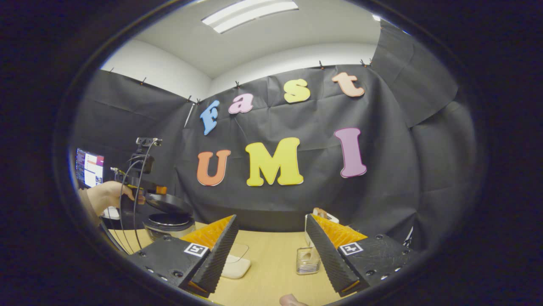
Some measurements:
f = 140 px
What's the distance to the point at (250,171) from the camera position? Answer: 88.2 cm.
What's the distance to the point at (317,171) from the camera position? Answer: 71.9 cm.
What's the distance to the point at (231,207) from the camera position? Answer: 86.4 cm.
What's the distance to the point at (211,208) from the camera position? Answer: 92.7 cm.
